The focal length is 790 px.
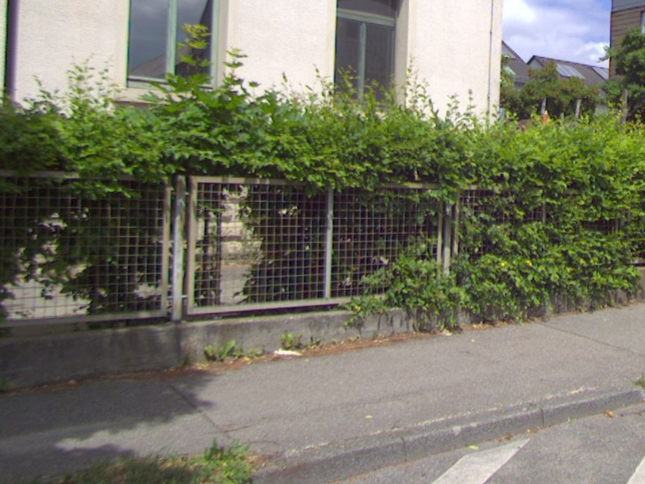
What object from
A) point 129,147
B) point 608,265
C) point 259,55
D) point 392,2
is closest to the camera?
point 129,147

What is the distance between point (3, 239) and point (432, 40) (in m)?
7.65

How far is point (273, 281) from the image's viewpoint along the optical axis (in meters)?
6.91

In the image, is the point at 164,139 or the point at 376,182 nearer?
the point at 164,139

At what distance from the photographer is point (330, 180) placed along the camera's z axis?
6.26 m

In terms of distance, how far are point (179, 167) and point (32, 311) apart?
2445 mm

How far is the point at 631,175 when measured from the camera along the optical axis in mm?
7830

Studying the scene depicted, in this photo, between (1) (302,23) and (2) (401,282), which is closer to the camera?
(2) (401,282)

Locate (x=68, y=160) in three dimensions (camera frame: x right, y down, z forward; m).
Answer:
(-1.61, -0.52, 5.52)

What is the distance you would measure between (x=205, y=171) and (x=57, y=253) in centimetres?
117

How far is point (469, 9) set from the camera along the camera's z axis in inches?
470

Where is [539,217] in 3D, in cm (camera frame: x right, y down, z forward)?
(207, -22, 735)

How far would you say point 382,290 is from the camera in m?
6.69

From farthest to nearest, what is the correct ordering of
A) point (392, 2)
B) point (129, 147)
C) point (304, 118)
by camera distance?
1. point (392, 2)
2. point (304, 118)
3. point (129, 147)

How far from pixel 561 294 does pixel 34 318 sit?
464 centimetres

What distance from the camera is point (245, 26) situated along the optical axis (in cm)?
1039

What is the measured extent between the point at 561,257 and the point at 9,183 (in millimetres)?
4692

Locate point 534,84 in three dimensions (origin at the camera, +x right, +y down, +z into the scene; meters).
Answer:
(9.48, -6.79, 34.16)

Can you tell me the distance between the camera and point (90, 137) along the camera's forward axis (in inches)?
222

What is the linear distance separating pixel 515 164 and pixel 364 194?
4.80ft

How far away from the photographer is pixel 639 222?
7.93 meters

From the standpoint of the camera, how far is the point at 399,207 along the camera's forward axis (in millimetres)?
6673

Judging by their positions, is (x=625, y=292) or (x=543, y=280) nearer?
(x=543, y=280)
